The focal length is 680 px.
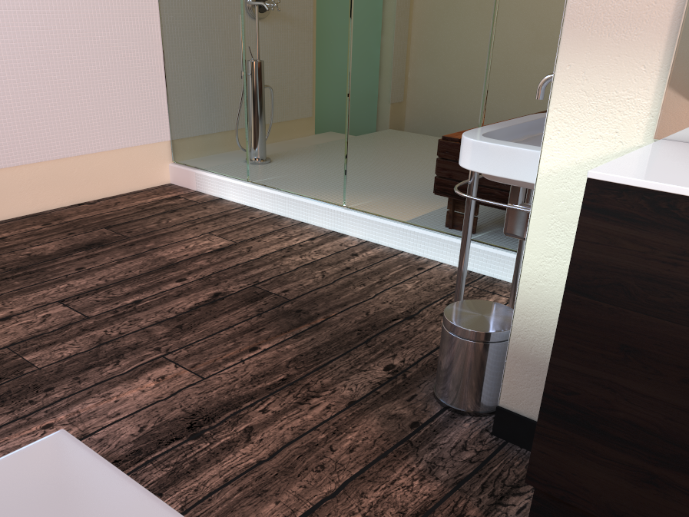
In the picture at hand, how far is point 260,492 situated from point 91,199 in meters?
2.64

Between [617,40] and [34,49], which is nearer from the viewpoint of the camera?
[617,40]

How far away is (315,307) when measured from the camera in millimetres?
2577

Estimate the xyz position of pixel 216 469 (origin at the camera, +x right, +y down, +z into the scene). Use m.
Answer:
(-0.32, 0.53, 1.70)

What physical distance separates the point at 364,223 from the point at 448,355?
1.45 metres

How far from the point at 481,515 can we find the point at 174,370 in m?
1.05

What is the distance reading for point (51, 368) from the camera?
2117mm

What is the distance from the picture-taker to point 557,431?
4.19 feet

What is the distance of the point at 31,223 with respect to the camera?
340cm

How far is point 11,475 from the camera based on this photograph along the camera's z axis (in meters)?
0.67

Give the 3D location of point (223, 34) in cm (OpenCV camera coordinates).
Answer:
(-62, -115, 355)

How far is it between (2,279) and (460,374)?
1.93m

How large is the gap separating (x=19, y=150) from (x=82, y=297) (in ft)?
4.01

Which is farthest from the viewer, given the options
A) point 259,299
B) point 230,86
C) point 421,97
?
point 230,86

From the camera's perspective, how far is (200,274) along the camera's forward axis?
112 inches

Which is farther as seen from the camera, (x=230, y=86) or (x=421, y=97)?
(x=230, y=86)

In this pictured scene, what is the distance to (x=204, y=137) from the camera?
388 cm

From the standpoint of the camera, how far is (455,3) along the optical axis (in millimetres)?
2687

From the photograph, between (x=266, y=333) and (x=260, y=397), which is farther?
(x=266, y=333)

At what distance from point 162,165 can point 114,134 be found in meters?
0.38

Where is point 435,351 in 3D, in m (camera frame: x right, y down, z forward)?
(0.31, 0.31, 2.28)

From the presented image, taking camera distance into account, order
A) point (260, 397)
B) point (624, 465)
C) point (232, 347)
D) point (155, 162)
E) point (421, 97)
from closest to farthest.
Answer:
point (624, 465) < point (260, 397) < point (232, 347) < point (421, 97) < point (155, 162)

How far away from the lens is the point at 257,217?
360 cm
